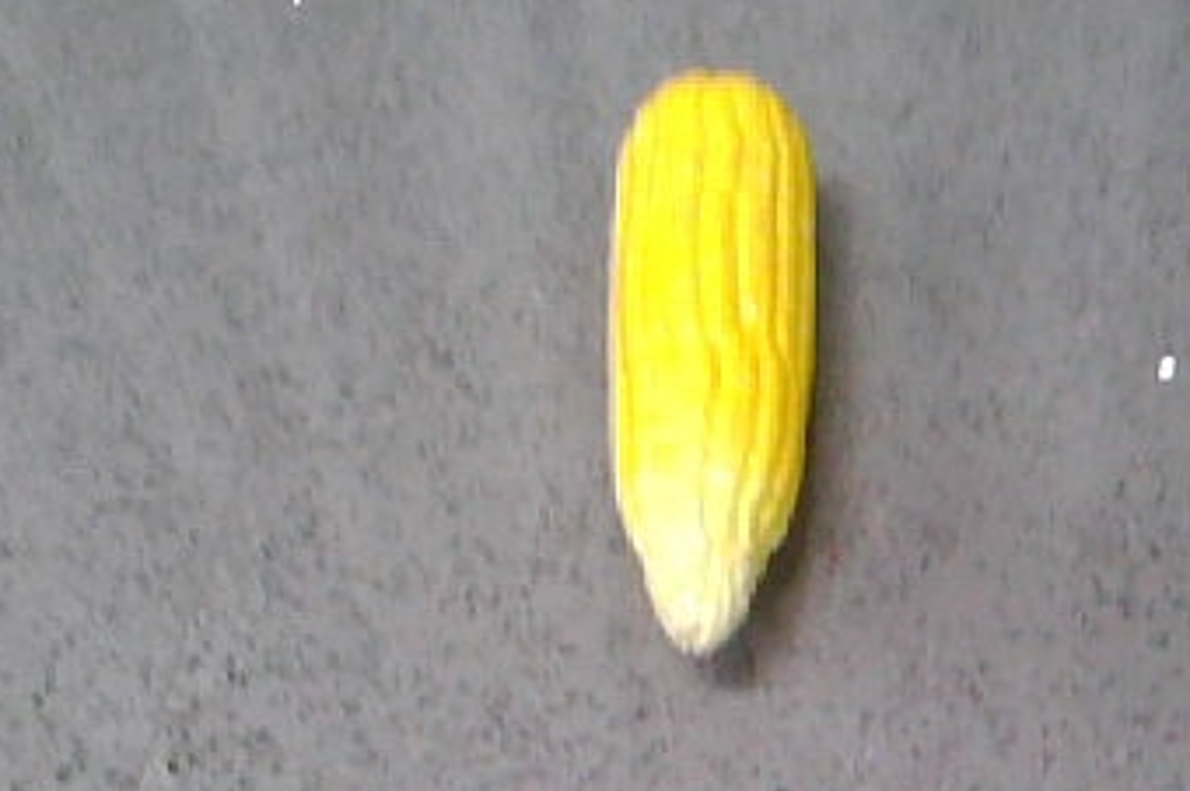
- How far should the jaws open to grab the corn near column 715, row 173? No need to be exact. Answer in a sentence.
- The corn near column 715, row 173 has a width of 0.05 m.
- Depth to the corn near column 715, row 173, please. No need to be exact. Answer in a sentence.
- The range from the camera to the corn near column 715, row 173 is 0.42 m.
